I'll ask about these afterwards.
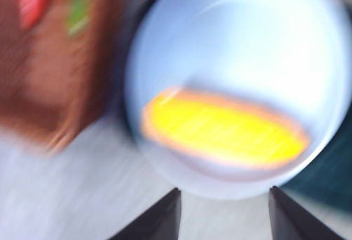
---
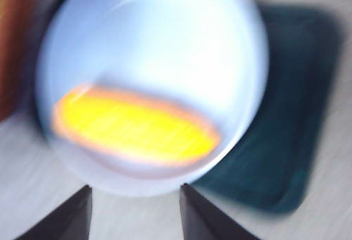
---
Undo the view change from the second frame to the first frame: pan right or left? Right
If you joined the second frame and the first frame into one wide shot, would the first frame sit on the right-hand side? No
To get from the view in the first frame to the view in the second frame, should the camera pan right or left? Right
